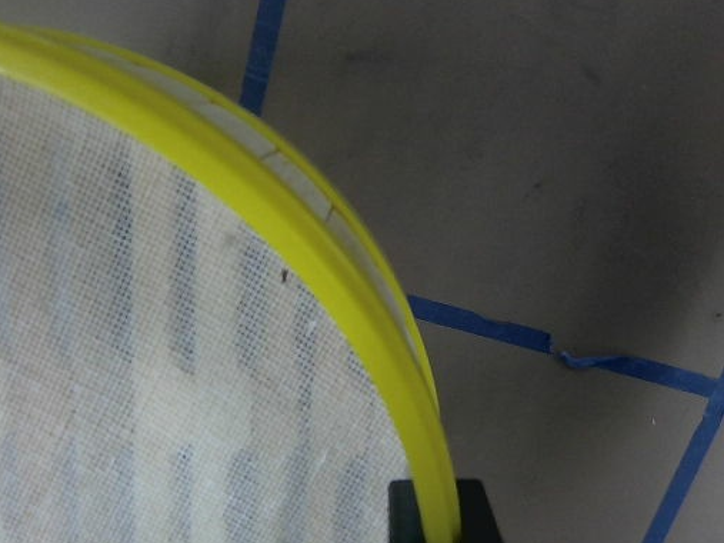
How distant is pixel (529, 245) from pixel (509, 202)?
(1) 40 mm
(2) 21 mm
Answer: 2
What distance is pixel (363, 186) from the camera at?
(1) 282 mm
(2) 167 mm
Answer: 1
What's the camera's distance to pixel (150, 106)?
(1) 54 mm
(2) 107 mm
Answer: 2
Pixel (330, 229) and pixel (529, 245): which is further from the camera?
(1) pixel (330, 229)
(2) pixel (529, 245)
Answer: 2
